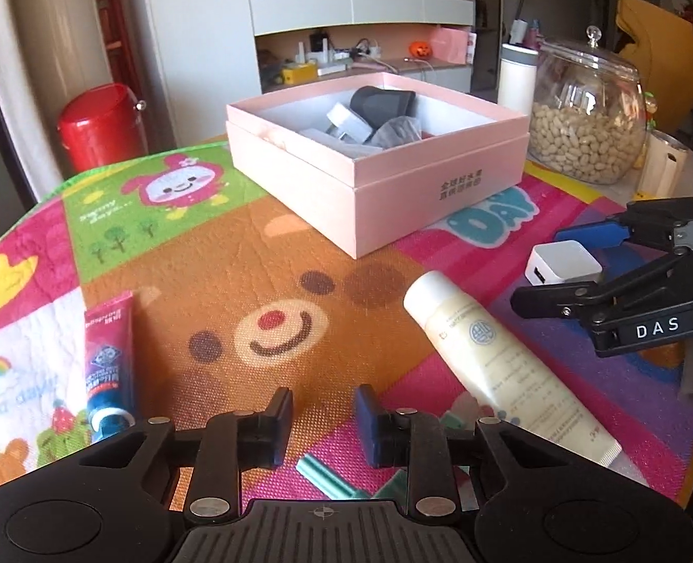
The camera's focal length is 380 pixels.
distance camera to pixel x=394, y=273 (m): 0.241
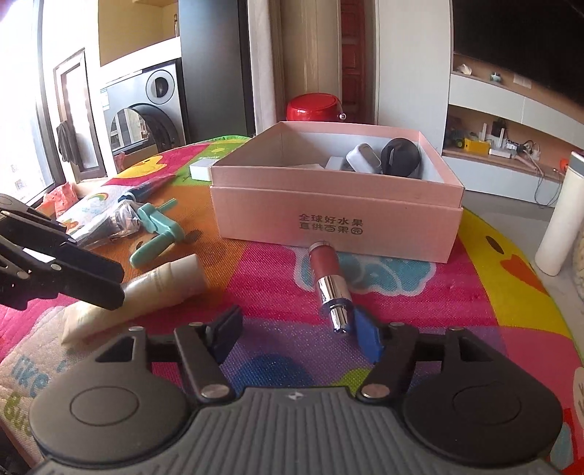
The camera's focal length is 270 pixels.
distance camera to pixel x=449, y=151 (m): 1.489
